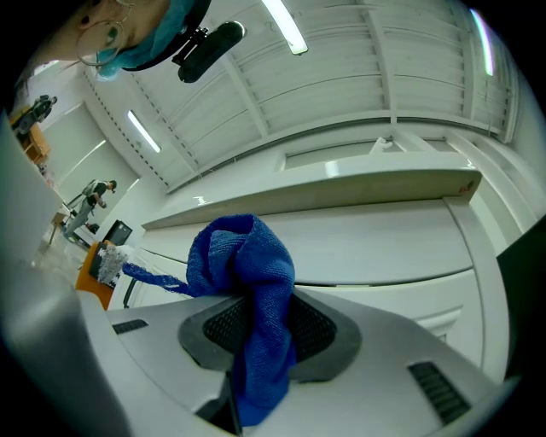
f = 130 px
> What's the depth to the point at (334, 196)?
1: 0.055 metres 2: 0.141 metres 3: 0.088 metres
2
> how far away is the point at (176, 135) from the camera in this shot
1: 0.959 metres 2: 0.450 metres 3: 2.040 metres
3
> If you stretched a string from the point at (213, 209) straight to the point at (235, 137), how long would it be?
1: 4.923 metres 2: 2.387 metres 3: 20.938 metres 4: 10.153 metres
2
> How far off is the point at (376, 160) from whoever took this picture?
1: 0.067 metres 2: 0.116 metres 3: 0.038 metres
2
